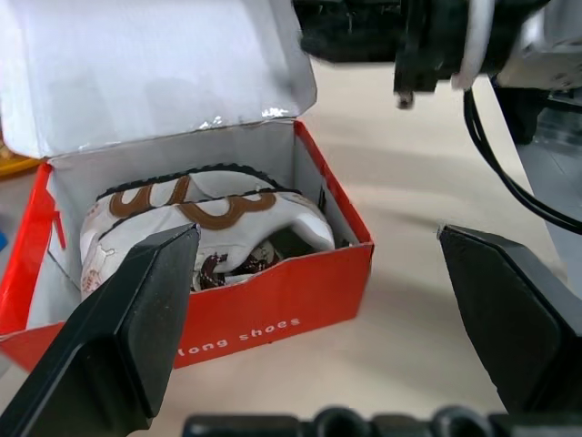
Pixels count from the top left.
Q1. Please report how much more distance separates the camera from pixel <227, 29> than from pixel <32, 293>. Report lengths in cm. Roughly is fine. Tell me briefly.
A1. 7 cm more distance.

Q2. Please report how much more distance separates the camera from pixel <37, 44> than from pixel <140, 234>. Report lengths in cm. Roughly is fine. Tell me briefly.
A2. 3 cm more distance.

Q3. What distance is pixel <65, 51> from the camera at? Report lengths in cm. Roughly is fine. Tell me briefly.
A3. Close to 24 cm.

